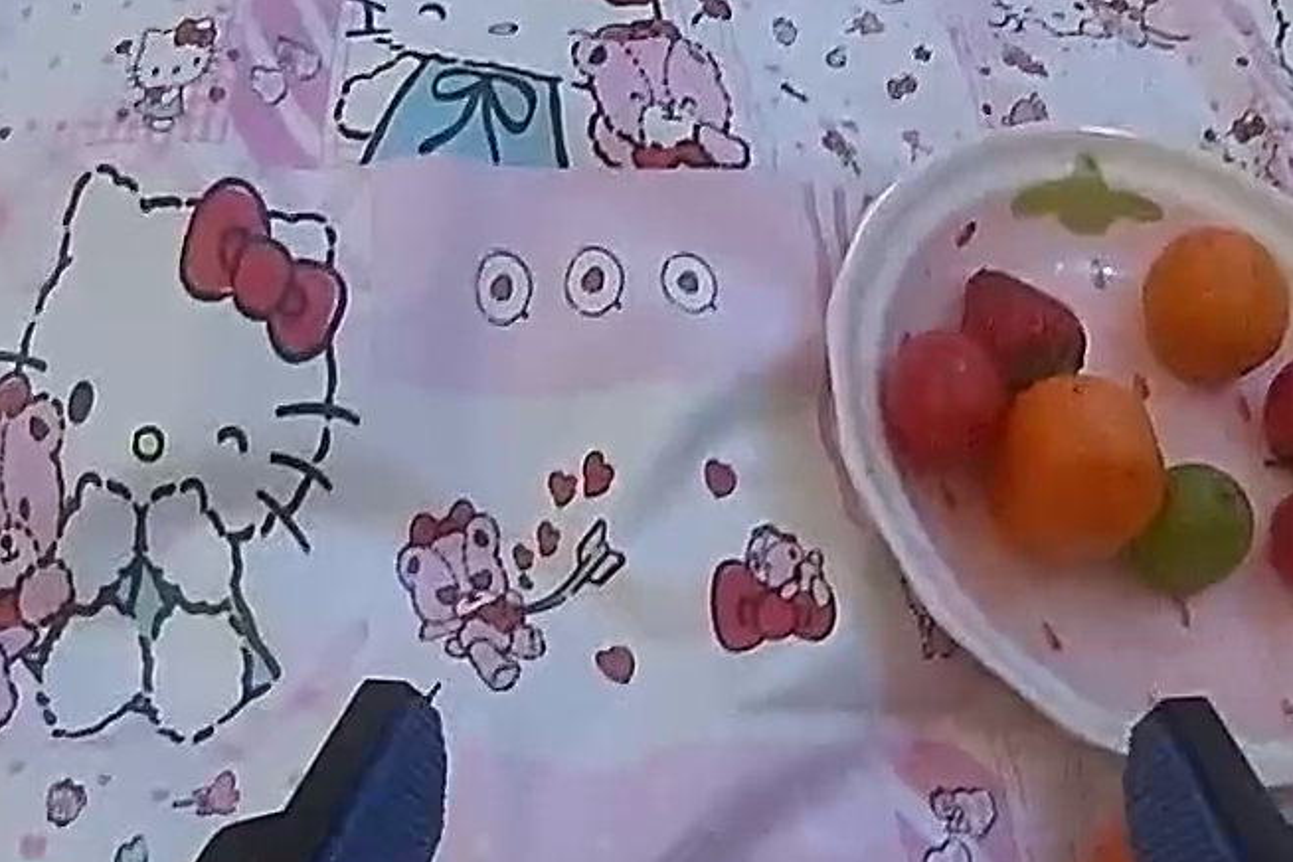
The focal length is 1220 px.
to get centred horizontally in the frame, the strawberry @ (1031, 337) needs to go left.
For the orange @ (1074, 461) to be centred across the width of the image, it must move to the left.
